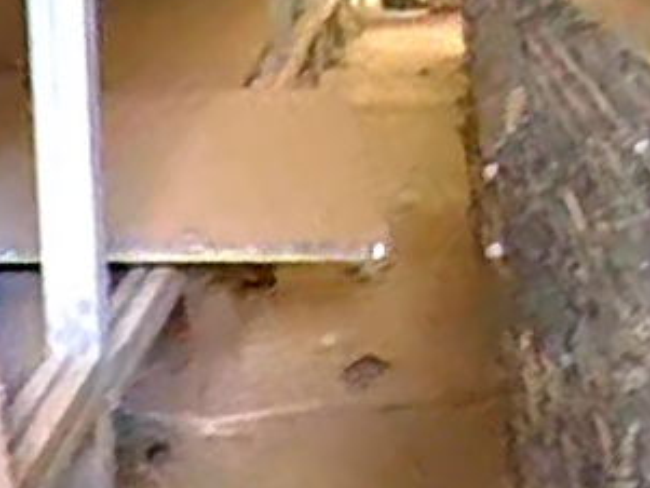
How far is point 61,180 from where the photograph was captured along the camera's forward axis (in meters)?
0.978

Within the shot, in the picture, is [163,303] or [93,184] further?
[163,303]

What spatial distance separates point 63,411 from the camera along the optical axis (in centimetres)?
100.7

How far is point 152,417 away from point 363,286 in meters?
0.908

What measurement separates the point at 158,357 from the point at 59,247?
657 millimetres

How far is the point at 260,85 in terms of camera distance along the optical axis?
2.671 m

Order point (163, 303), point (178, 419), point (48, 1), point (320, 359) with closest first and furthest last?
1. point (48, 1)
2. point (163, 303)
3. point (178, 419)
4. point (320, 359)

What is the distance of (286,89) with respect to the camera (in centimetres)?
269.4

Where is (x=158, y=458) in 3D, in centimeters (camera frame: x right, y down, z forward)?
(-20.8, 26.9, 166.2)

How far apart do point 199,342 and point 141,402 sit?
105mm

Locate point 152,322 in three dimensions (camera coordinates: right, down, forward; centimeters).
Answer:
(-16.8, 7.7, 129.1)

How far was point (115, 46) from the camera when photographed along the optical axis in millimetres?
2687

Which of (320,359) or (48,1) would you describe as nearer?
(48,1)

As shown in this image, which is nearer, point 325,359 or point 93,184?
point 93,184

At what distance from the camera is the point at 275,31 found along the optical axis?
8.674 feet

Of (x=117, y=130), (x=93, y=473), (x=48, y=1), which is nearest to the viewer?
(x=48, y=1)

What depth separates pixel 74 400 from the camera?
100.8cm

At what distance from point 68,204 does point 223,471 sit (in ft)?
2.492

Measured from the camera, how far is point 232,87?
8.951 ft

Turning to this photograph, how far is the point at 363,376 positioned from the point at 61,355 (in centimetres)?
119.2

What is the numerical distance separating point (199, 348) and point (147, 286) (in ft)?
1.226

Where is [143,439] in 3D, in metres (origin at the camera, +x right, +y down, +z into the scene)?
(-0.226, 0.244, 1.657)

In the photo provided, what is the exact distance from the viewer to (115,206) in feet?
8.918
